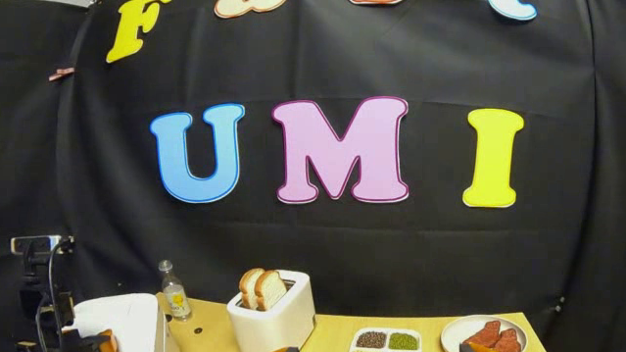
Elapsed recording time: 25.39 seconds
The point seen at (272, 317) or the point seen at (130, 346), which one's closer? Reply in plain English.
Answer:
The point seen at (130, 346), I think.
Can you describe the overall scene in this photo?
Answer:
A light wooden table with food and kitchen items on it stands in front of a black cloth backdrop. Large colorful cutout letters are fixed to the cloth, and some dark equipment is visible at the left edge.
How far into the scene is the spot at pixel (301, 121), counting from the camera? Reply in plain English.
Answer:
82.7 centimeters from the camera.
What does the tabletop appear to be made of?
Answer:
It appears to be made of light-colored wood.
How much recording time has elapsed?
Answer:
25.39 seconds
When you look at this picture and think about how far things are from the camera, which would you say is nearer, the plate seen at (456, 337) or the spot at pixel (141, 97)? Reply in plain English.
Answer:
The plate seen at (456, 337) is closer.
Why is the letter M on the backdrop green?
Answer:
The letter M isn't green; it is pinkish-purple.
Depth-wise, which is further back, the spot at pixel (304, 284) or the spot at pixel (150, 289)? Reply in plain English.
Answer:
The spot at pixel (150, 289) is further away.
